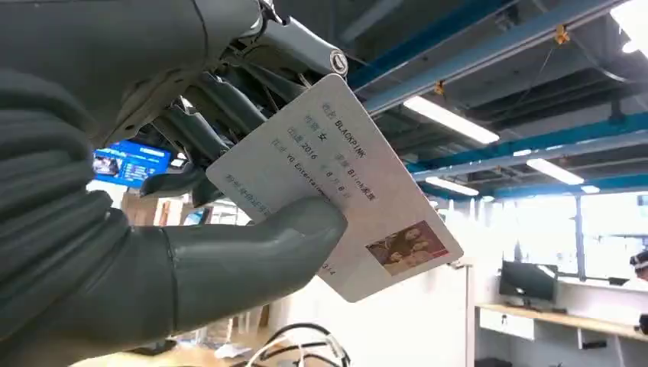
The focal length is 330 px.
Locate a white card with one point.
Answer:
(359, 176)

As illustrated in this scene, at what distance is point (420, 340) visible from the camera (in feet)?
1.370

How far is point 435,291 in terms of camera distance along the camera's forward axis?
0.427 m

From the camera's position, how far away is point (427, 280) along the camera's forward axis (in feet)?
1.378
